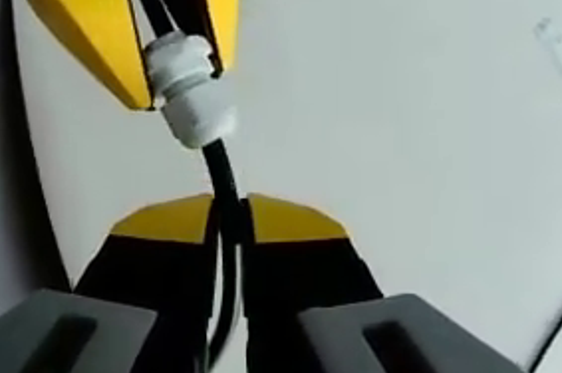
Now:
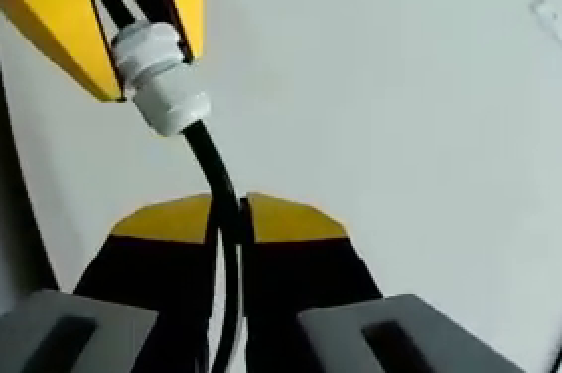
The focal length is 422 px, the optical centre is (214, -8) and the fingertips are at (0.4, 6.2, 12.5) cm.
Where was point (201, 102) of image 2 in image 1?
[228, 118]
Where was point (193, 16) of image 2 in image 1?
[227, 31]
